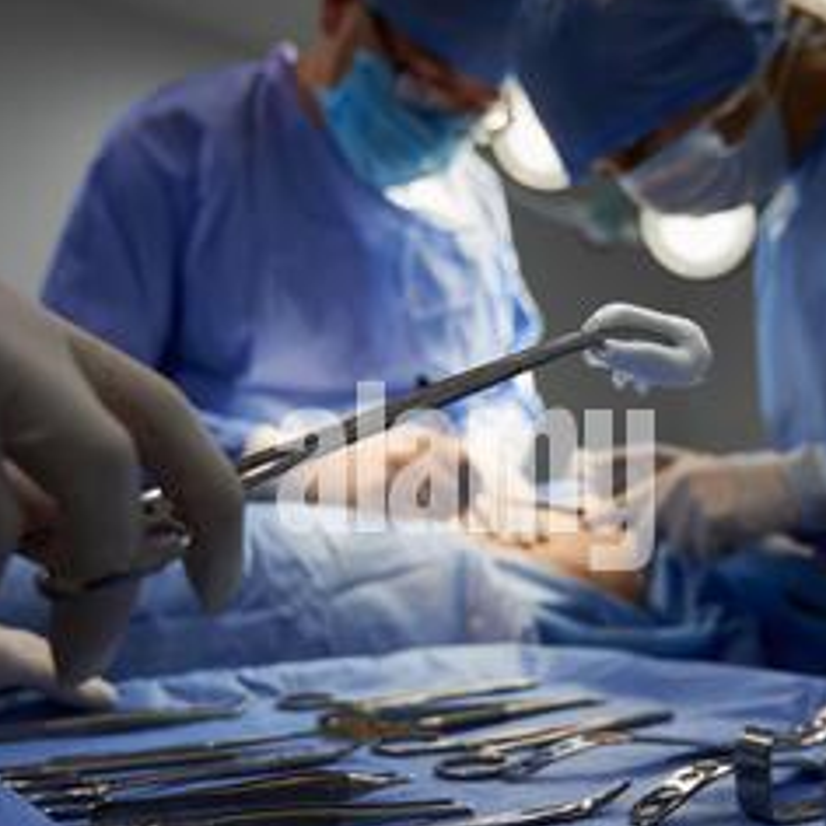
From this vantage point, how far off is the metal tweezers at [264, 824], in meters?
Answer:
0.421 meters.
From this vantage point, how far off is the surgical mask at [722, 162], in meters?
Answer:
0.835 meters.
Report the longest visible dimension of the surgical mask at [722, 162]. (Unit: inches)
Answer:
6.6 inches.
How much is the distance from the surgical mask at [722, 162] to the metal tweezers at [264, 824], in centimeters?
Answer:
60.6 centimeters.
